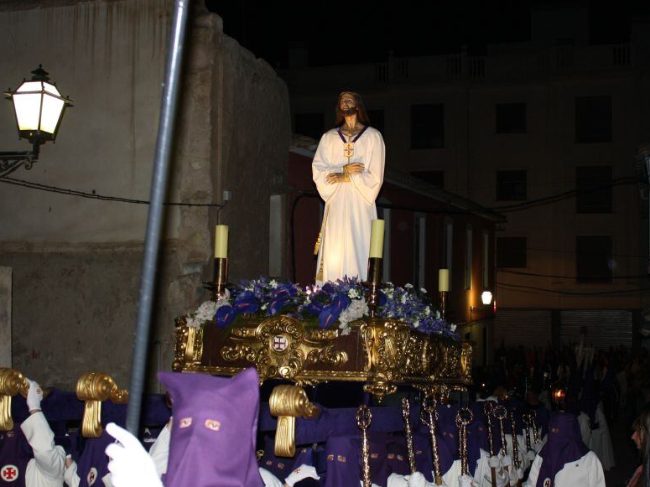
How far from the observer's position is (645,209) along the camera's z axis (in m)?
27.3

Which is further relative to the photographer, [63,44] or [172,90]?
[63,44]

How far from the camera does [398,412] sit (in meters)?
6.00

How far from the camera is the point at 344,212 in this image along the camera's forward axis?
6.83 metres

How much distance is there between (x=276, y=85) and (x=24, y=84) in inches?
202

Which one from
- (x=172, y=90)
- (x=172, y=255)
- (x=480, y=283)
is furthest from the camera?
(x=480, y=283)

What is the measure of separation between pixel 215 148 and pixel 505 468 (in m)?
5.36

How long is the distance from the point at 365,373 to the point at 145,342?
3.48m

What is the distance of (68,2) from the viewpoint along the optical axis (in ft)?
37.0

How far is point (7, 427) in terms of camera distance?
5.39 meters

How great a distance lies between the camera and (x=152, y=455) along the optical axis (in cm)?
479

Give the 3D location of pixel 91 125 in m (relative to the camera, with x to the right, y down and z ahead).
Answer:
(-3.09, -1.57, 11.04)

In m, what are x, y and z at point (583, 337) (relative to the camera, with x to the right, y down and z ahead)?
(8.62, 3.14, 27.10)

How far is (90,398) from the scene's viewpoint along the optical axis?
5.28 m

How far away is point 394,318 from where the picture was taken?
597cm

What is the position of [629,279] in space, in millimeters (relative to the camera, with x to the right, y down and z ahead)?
(10408, 1231, 27720)

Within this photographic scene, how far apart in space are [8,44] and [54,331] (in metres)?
4.04

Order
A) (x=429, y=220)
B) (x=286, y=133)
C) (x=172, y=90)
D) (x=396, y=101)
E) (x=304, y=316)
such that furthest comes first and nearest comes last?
(x=396, y=101) > (x=429, y=220) > (x=286, y=133) > (x=304, y=316) > (x=172, y=90)

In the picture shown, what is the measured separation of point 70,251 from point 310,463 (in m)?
6.35

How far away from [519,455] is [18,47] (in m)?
8.46

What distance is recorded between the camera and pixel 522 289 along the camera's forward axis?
28560mm

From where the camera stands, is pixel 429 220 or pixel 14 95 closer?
pixel 14 95
